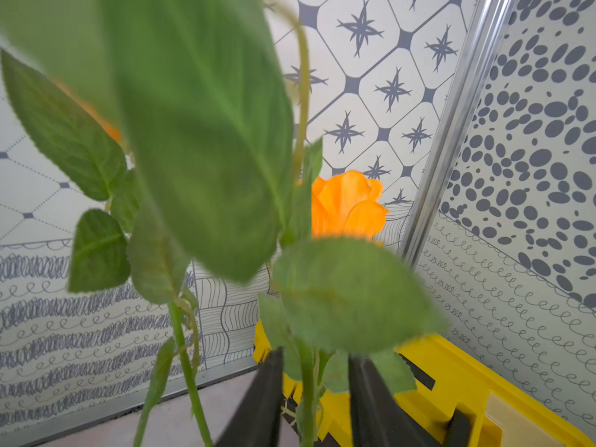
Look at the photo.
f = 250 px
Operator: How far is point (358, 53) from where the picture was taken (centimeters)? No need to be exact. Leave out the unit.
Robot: 30
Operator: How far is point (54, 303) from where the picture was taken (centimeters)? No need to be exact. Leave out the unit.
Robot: 31
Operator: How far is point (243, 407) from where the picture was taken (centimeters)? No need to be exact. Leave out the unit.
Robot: 7
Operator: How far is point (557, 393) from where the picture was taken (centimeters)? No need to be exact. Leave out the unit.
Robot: 30
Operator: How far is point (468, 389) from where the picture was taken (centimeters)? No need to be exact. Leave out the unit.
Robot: 26
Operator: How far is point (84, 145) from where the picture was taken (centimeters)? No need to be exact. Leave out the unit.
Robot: 12
